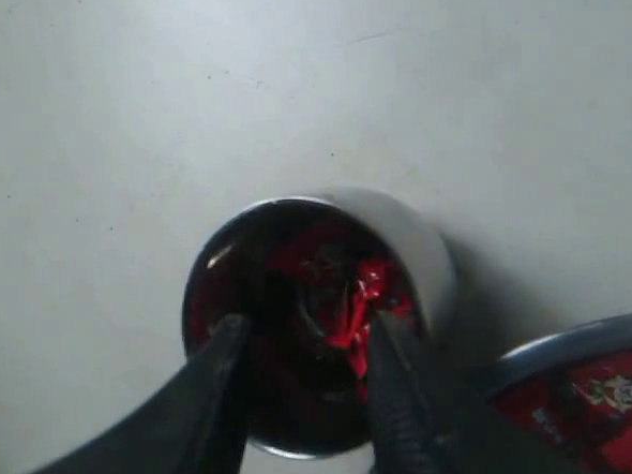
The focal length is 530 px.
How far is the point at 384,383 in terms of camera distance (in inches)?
3.97

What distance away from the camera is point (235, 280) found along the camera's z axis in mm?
161

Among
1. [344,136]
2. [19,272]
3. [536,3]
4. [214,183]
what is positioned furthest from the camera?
[19,272]

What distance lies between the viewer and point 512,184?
188 millimetres

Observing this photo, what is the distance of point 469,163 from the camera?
0.633 ft

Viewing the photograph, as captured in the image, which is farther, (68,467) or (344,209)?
(344,209)

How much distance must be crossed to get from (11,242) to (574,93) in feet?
0.889

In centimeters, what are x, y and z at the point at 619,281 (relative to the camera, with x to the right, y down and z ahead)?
(10.1, 1.5, 17.8)

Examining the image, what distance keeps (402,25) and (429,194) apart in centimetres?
6.6

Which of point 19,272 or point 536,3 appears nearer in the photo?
point 536,3

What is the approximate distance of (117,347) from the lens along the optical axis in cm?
25.5

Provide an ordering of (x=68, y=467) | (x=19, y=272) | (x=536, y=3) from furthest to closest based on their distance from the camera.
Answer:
1. (x=19, y=272)
2. (x=536, y=3)
3. (x=68, y=467)

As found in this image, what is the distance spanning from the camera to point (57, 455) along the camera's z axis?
0.270 meters

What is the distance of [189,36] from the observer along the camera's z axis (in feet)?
0.770

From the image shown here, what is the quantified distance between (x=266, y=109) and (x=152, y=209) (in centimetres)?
7.2

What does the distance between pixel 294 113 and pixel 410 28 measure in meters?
0.056

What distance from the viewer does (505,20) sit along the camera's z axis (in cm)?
18.6

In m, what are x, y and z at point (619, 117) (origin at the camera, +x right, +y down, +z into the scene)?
(0.101, -0.040, 0.175)

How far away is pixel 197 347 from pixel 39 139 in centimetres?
18.0

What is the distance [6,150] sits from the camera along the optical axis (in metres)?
0.277

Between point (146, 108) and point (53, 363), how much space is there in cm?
13.6

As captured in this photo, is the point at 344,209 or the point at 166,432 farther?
the point at 344,209

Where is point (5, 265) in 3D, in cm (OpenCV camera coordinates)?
(-16.2, 1.5, 28.0)
